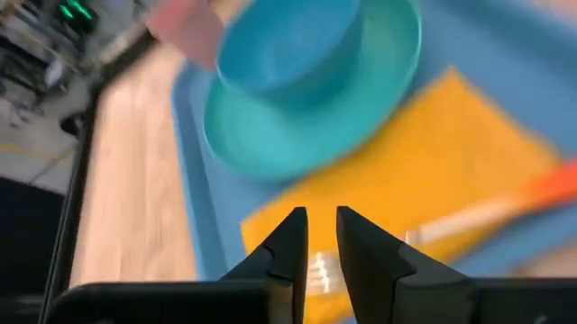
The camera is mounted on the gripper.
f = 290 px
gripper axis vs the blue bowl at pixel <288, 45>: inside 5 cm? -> no
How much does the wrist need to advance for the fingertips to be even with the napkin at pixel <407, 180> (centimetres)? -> 11.1 cm
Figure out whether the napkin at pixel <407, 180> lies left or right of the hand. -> right
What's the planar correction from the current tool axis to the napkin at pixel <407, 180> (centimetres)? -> right 7.9 cm, down 3.2 cm
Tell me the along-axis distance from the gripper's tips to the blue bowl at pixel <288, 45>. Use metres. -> 0.253 m
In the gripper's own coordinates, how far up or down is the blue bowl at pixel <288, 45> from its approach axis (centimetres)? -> up 7.0 cm
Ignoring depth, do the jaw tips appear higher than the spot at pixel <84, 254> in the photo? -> yes
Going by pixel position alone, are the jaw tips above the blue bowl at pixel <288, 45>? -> no
